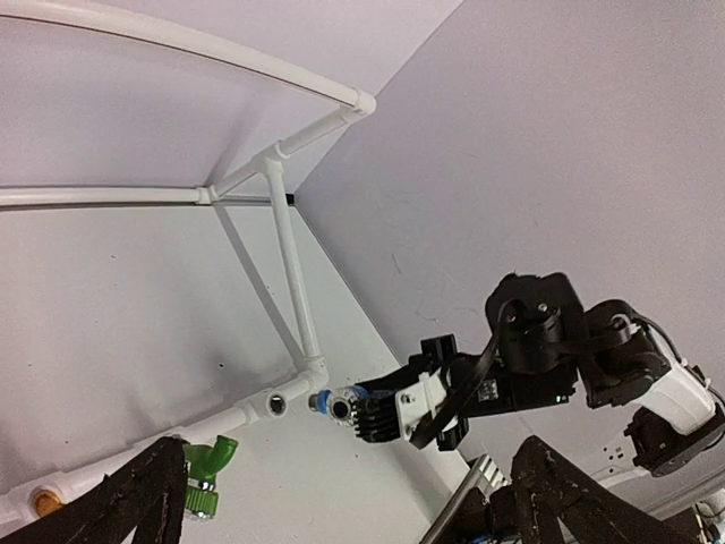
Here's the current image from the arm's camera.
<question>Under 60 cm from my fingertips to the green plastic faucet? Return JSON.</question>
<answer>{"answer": true}</answer>
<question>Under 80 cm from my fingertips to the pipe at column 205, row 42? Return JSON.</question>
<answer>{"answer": true}</answer>
